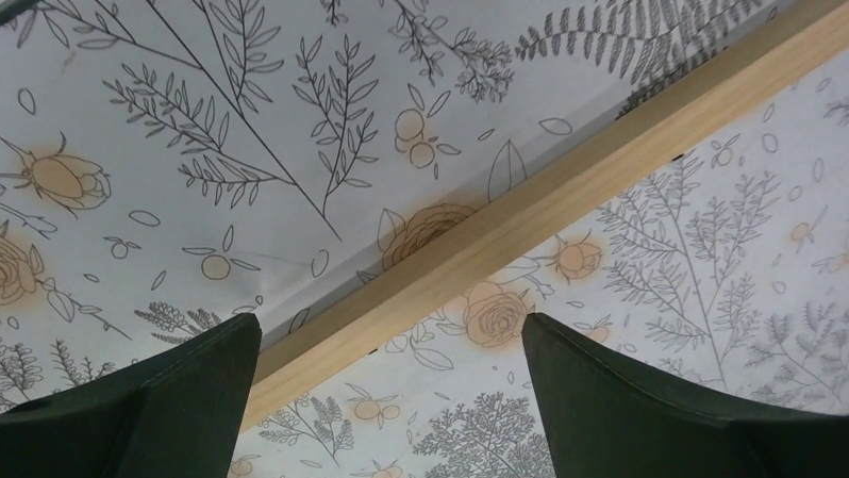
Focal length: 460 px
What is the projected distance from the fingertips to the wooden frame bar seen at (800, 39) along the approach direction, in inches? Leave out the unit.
2.4
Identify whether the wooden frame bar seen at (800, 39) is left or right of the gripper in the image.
right
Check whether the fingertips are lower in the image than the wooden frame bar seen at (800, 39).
yes
